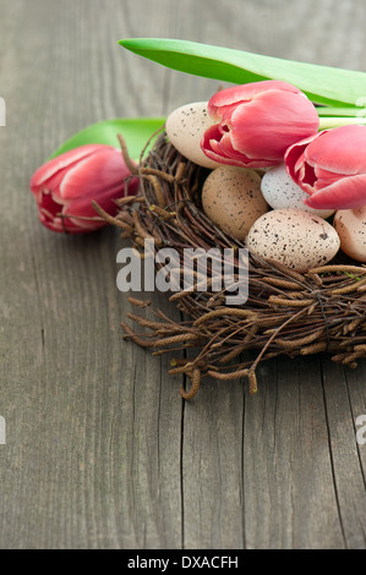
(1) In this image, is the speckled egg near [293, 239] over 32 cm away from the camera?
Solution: yes
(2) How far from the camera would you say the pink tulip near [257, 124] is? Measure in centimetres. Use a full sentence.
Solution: The camera sees the pink tulip near [257, 124] at a depth of 54.0 cm.
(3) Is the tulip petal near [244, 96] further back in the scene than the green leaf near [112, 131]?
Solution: no
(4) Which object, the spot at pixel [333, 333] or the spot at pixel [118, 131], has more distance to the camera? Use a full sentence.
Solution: Of the spot at pixel [333, 333] and the spot at pixel [118, 131], the more remote from the camera is the spot at pixel [118, 131].
